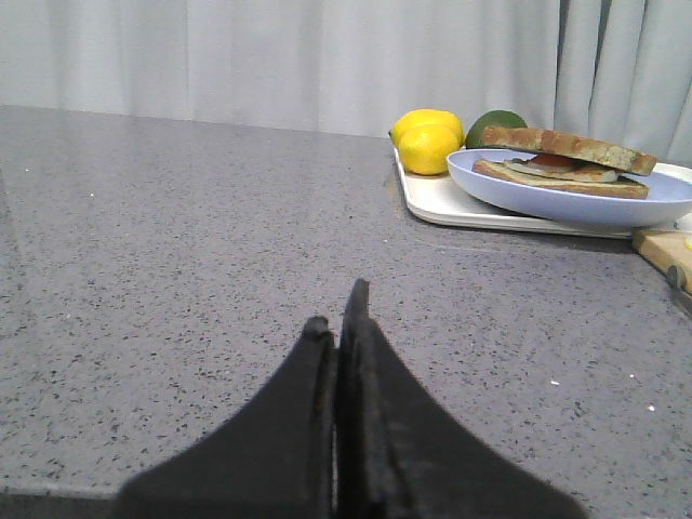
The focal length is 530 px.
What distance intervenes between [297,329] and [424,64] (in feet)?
1.82

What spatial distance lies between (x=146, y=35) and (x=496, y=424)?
68.5cm

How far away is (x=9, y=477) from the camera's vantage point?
7.46 inches

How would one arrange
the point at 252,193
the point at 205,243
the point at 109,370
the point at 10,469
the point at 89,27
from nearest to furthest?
the point at 10,469 → the point at 109,370 → the point at 205,243 → the point at 252,193 → the point at 89,27

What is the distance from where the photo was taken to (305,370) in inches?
3.80

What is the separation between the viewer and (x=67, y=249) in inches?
14.13

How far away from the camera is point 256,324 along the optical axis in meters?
0.29

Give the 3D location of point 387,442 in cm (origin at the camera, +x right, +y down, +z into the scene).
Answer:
(0.5, 2.8, 7.1)

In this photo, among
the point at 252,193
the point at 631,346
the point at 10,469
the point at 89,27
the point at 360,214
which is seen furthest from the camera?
the point at 89,27

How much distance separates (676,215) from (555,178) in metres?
0.10

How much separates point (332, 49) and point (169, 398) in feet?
1.97

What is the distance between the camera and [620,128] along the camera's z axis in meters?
0.78

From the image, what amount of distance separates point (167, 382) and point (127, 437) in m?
0.04

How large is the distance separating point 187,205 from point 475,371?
290mm

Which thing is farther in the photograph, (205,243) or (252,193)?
(252,193)

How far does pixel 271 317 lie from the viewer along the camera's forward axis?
30.0 cm

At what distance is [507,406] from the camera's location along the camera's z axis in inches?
9.66

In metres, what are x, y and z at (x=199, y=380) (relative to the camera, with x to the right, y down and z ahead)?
(-0.068, 0.067, 0.246)

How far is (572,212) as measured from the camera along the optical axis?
16.62 inches

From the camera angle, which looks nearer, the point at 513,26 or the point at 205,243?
the point at 205,243

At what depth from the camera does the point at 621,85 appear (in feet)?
2.47

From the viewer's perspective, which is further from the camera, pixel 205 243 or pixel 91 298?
pixel 205 243

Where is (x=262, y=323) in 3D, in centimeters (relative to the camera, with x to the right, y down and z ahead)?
(-4.7, 4.9, 29.4)
